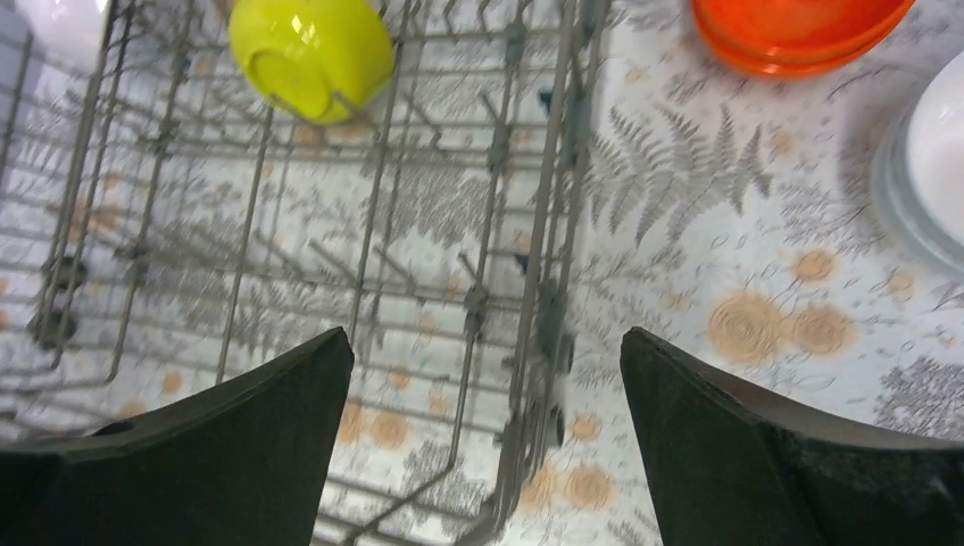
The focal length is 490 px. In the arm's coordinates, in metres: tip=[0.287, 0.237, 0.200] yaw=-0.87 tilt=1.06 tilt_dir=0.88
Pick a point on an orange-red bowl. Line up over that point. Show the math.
Orange-red bowl: at (757, 67)
Spot straight below the gripper: (516, 343)
Gap right in the image ≈ 0.115 m
Gap up in the image ≈ 0.153 m
Image right, in the arm's axes = (cos(yaw), sin(yaw)) = (cos(-0.87), sin(-0.87)) = (0.645, -0.764)
Image up, in the arm's axes = (-sin(yaw), cos(yaw)) = (0.764, 0.645)
Move = gap right × image right + gap up × image up = 0.115 × (0.645, -0.764) + 0.153 × (0.764, 0.645) = (0.191, 0.011) m
Goal = tip + move = (0.287, 0.237) + (0.191, 0.011) = (0.478, 0.248) m
Distance to move = √(0.191² + 0.011²) = 0.191 m
Lined up already (within 0.02 m)? 0.191 ≥ 0.02, so no
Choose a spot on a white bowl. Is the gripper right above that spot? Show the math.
White bowl: at (68, 23)
Spot straight below the gripper: (516, 343)
Gap right in the image ≈ -0.364 m
Gap up in the image ≈ 0.249 m
Image right, in the arm's axes = (cos(yaw), sin(yaw)) = (cos(-0.87), sin(-0.87)) = (0.645, -0.764)
Image up, in the arm's axes = (-sin(yaw), cos(yaw)) = (0.764, 0.645)
Move = gap right × image right + gap up × image up = -0.364 × (0.645, -0.764) + 0.249 × (0.764, 0.645) = (-0.045, 0.439) m
Goal = tip + move = (0.287, 0.237) + (-0.045, 0.439) = (0.242, 0.676) m
Distance to move = √((-0.045)² + 0.439²) = 0.441 m
Lined up (within 0.02 m)? 0.441 ≥ 0.02, so no
